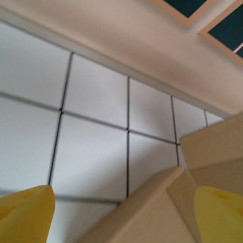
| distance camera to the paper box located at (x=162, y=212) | 0.274 meters |
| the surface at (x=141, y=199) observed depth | 0.221 meters |
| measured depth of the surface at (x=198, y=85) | 0.414 meters |
